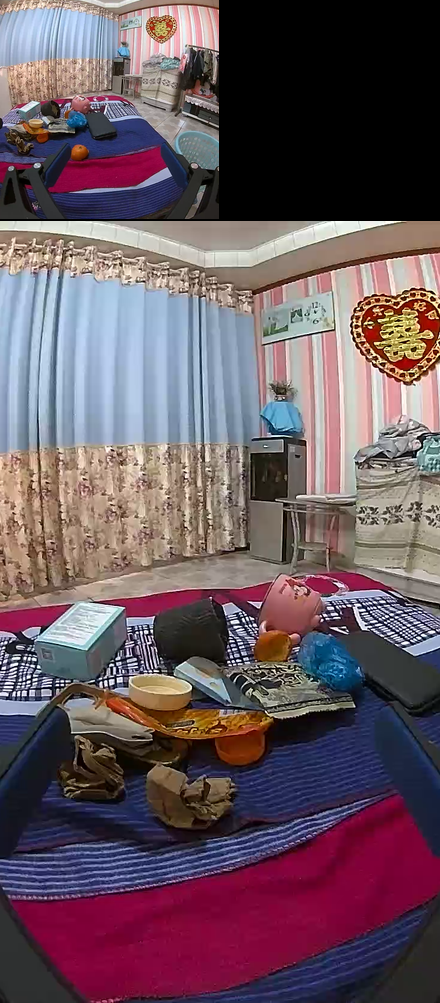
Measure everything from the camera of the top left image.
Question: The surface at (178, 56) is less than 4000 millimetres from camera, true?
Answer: yep

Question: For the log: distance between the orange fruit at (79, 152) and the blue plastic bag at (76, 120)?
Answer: around 127 millimetres

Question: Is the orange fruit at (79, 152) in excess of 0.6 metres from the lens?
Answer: nope

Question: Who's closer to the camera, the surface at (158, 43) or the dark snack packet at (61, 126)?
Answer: the dark snack packet at (61, 126)

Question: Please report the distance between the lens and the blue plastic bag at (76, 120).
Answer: around 335 millimetres

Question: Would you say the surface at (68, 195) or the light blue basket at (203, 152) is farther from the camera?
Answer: the light blue basket at (203, 152)

